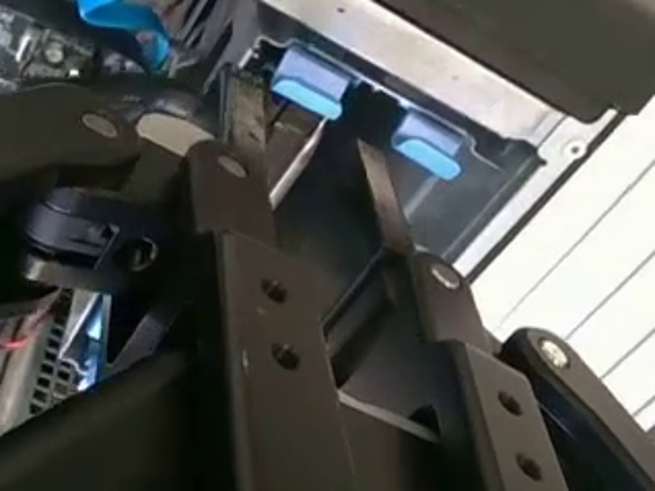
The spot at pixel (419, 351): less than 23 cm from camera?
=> yes
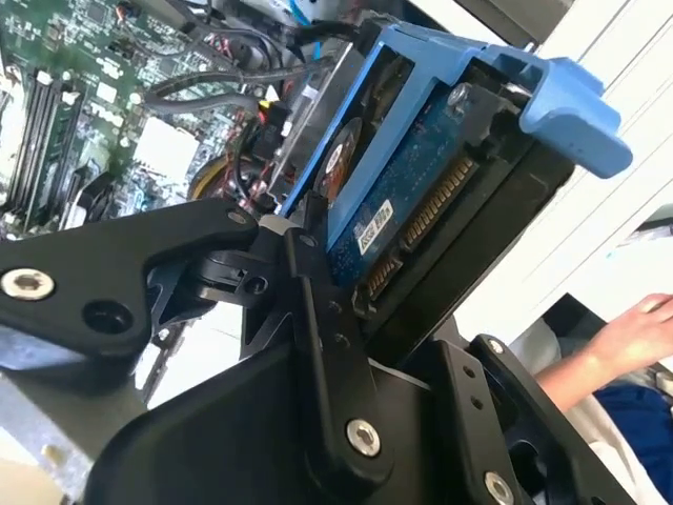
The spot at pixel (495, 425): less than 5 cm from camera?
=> no
